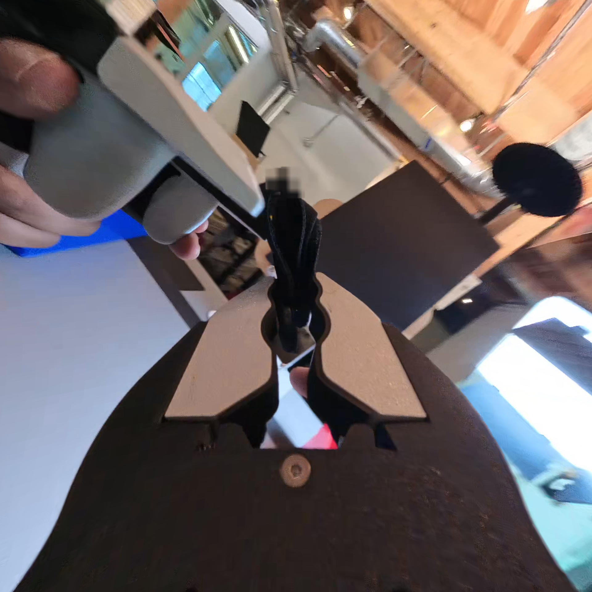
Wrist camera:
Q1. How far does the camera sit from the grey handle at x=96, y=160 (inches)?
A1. 3.1

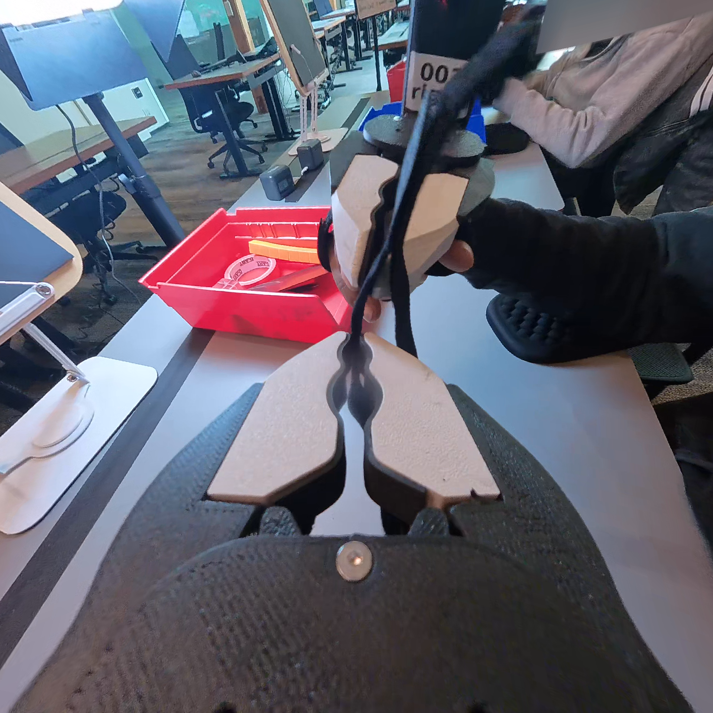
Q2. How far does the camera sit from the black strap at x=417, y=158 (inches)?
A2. 4.1

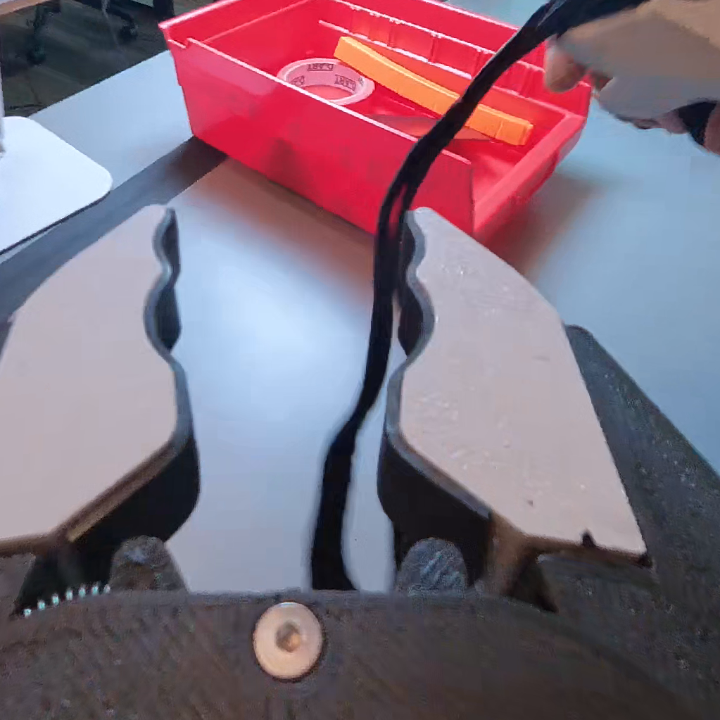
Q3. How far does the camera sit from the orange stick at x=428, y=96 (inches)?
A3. 19.7

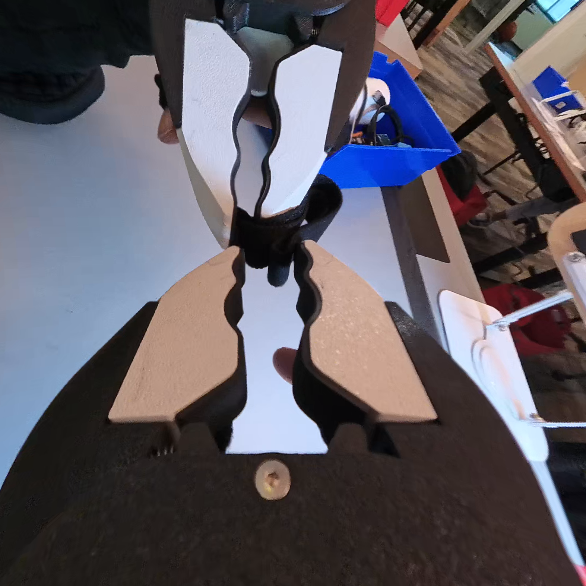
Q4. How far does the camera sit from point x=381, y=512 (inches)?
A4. 2.0

